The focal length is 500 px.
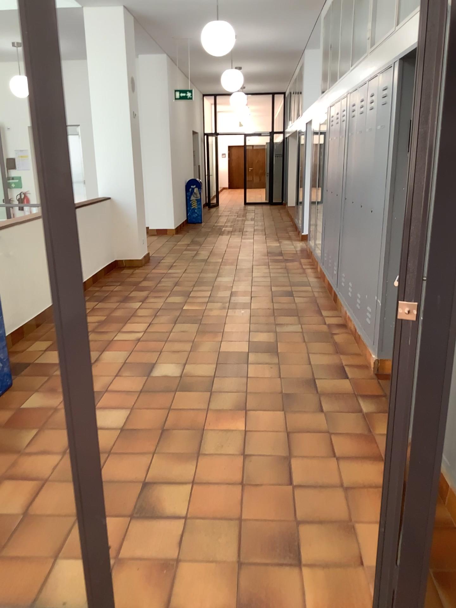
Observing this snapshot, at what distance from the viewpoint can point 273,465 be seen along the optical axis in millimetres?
2648

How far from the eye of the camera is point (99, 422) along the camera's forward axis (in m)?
3.14

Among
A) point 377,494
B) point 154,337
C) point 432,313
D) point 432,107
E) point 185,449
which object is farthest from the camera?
point 154,337

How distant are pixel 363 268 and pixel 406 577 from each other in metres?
2.81

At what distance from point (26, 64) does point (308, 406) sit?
8.63 ft

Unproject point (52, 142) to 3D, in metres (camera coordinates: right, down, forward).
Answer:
(-0.45, -0.39, 1.29)

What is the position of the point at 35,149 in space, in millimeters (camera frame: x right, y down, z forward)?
(-482, -372, 1270)

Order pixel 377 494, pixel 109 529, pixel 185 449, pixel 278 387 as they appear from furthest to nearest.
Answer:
pixel 278 387 > pixel 185 449 > pixel 377 494 > pixel 109 529

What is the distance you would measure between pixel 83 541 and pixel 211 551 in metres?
0.73

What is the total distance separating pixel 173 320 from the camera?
195 inches

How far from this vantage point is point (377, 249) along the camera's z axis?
12.3 ft

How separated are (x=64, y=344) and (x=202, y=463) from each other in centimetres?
154

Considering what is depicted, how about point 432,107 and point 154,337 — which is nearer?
point 432,107

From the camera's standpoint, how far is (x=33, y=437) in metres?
2.96

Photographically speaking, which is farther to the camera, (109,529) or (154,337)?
(154,337)

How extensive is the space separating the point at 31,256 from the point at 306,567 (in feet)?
12.5

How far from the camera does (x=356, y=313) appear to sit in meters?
4.49

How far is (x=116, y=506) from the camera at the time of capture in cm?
236

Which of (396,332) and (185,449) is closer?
(396,332)

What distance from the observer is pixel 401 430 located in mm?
1429

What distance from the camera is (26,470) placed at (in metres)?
2.66

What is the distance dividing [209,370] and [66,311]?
2.56 meters

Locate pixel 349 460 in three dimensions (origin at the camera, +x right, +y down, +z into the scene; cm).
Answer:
(65, 87, 267)
